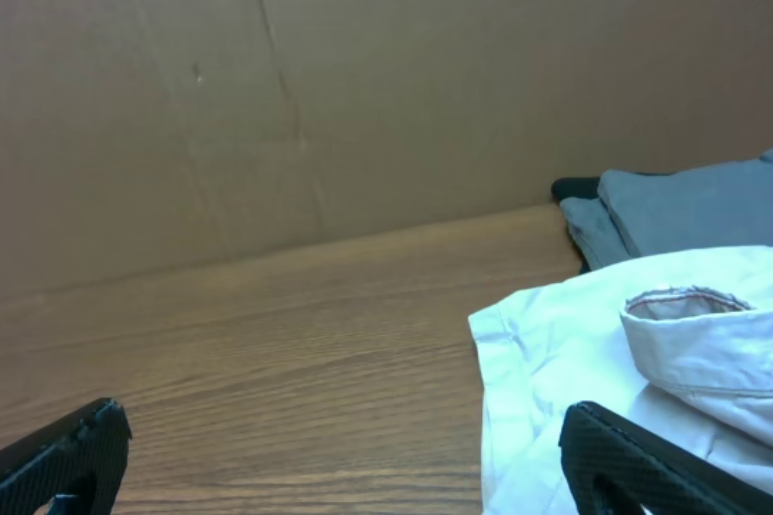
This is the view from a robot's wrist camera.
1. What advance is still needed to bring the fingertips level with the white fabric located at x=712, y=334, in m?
The axial distance from the jaws to the white fabric is 0.105m.
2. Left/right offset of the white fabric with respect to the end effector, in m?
In the left-right direction, the white fabric is displaced from the claw by 0.167m right.
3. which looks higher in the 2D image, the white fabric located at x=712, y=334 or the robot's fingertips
The white fabric located at x=712, y=334 is higher in the 2D image.
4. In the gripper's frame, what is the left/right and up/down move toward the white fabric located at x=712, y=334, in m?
Aligning the claw with the white fabric located at x=712, y=334 in the gripper's own frame takes 0.167m right and 0.048m down.
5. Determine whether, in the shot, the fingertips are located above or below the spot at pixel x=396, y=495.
The fingertips appear above the spot at pixel x=396, y=495 in the shot.
